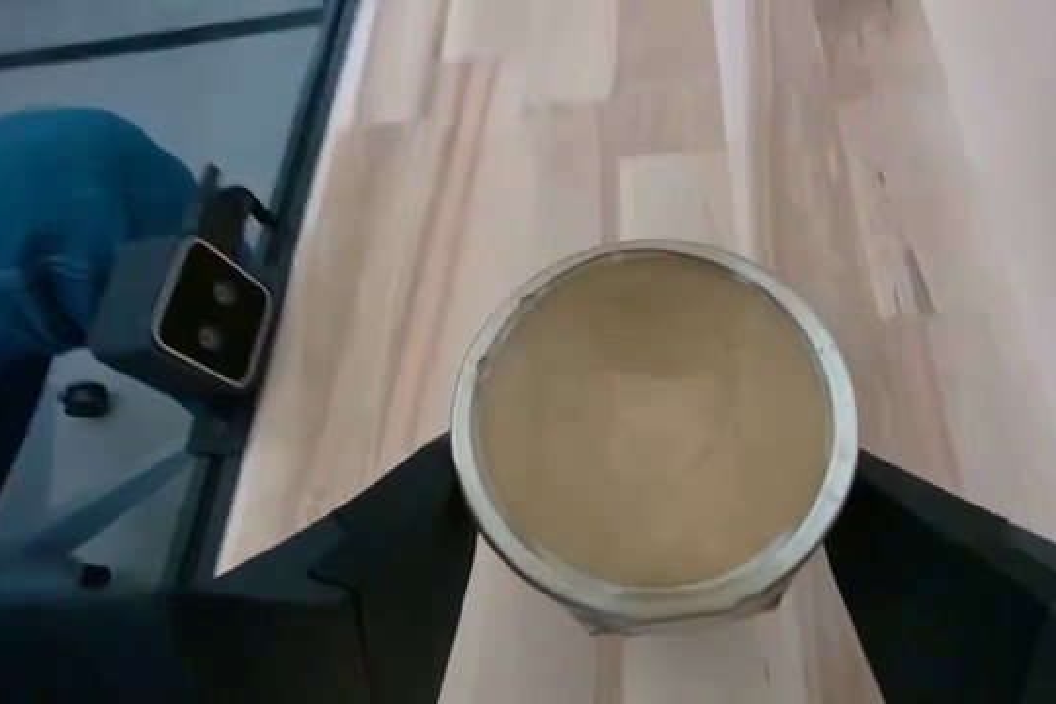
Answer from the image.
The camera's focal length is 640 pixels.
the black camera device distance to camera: 8.2 in
